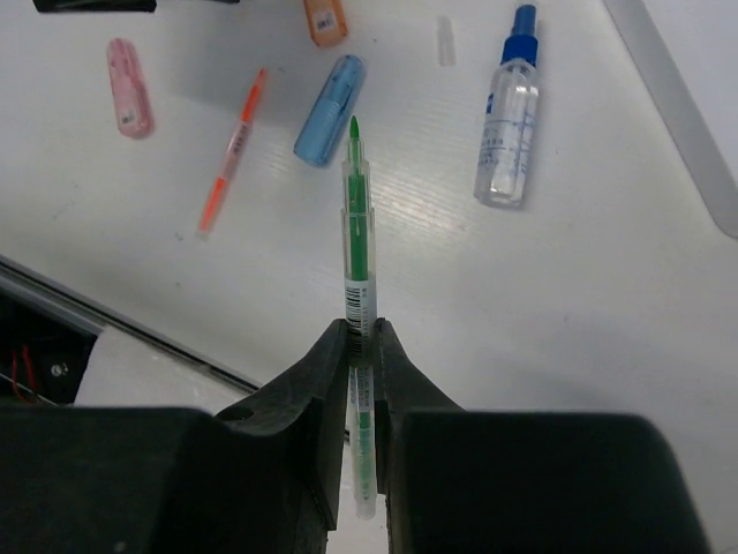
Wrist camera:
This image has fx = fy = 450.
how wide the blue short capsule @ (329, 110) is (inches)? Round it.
1 inch
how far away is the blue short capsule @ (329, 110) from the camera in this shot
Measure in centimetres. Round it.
33 centimetres
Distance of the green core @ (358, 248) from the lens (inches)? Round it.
5 inches
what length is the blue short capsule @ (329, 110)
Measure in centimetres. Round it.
9 centimetres
